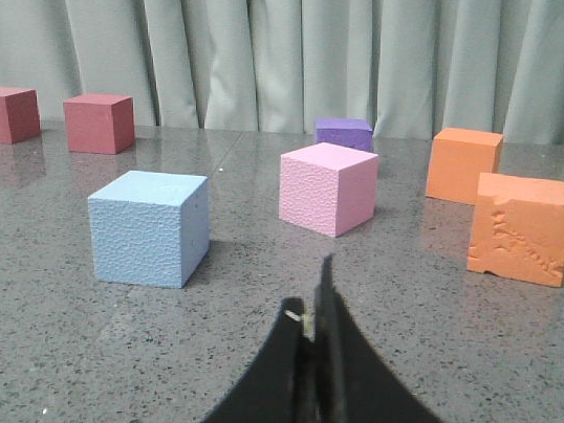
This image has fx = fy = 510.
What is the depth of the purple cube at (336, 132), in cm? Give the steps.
Physical size ≈ 5.9 cm
Edge pixels: (316, 130), (371, 136)
Apparent size = √((371 - 316)² + (136 - 130)²) = 55 px
Distance from the camera = focal length × physical size / apparent size = 510 × 5.9 / 55 = 54.7 cm
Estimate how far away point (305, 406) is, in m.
0.083
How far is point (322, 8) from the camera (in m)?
0.703
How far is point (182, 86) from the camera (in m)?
0.752
